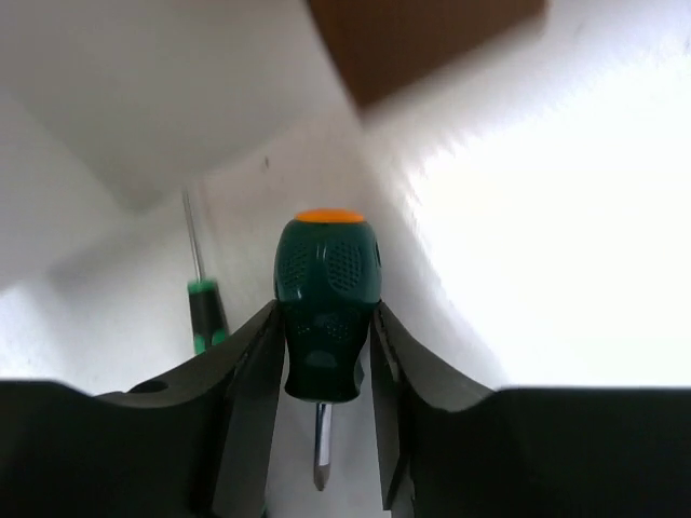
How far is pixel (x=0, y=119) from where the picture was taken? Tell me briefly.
The depth of pixel (x=0, y=119) is 6.6 inches.
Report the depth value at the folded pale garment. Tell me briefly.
I can't find the folded pale garment in this picture.
